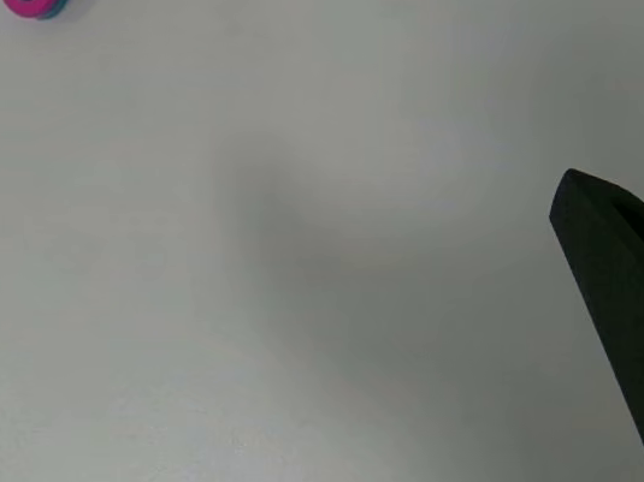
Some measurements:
Guess how far the point at (614, 52) is from the lens. [cm]
Answer:
25.8
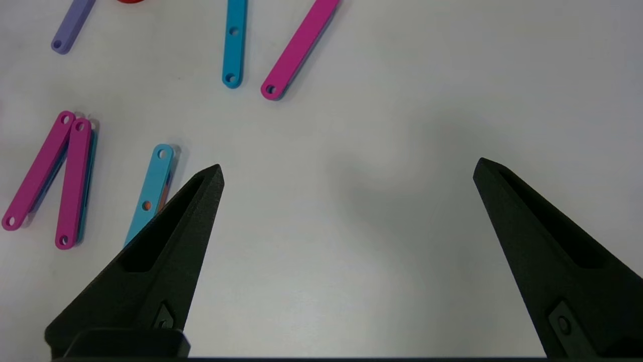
Guess how far the point at (366, 312) is from the lens. [cm]
Answer:
26.8
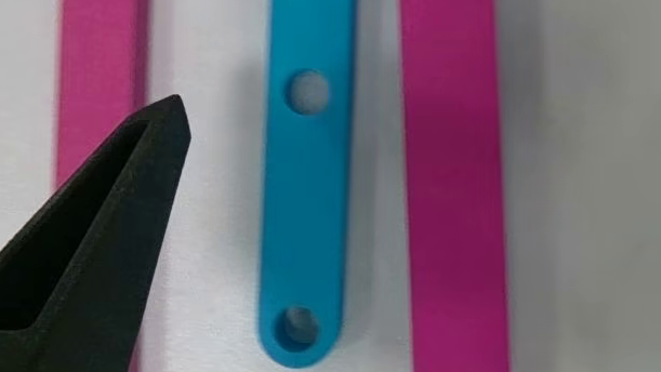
Guess how far the point at (515, 250) is from the lens. [cm]
Answer:
15.0
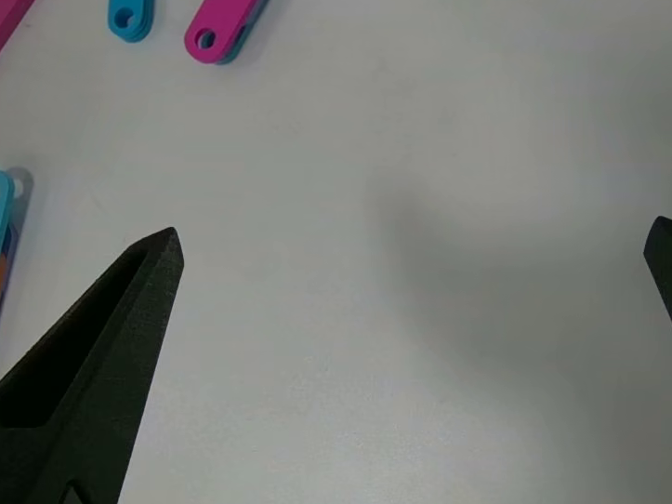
Guess how far the point at (371, 161) is from the lens. [cm]
Answer:
24.1
